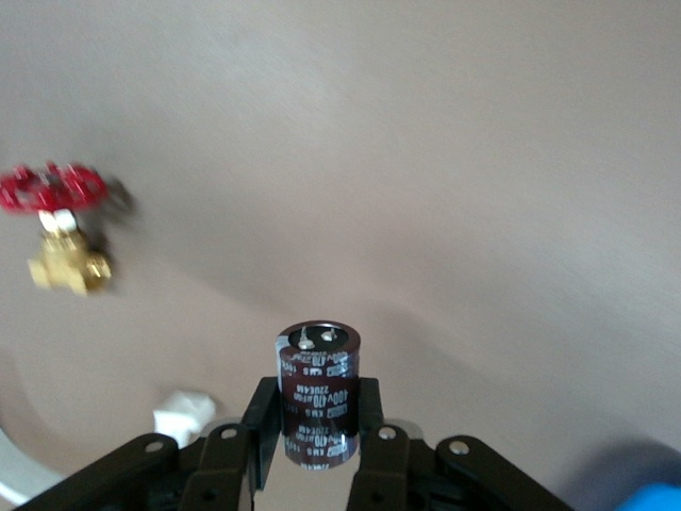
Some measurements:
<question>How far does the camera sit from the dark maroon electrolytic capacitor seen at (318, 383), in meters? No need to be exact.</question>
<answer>0.14 meters</answer>
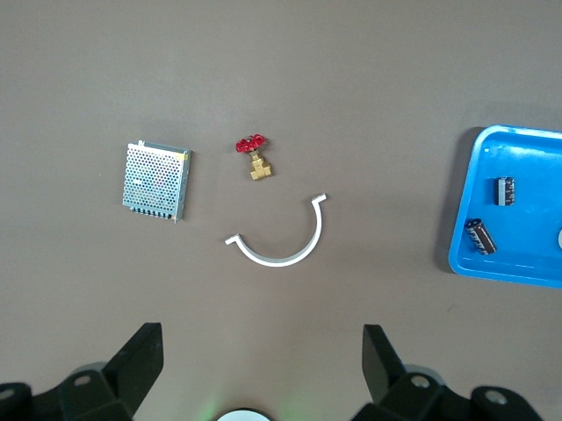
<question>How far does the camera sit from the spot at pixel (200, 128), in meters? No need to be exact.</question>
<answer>0.61 meters</answer>
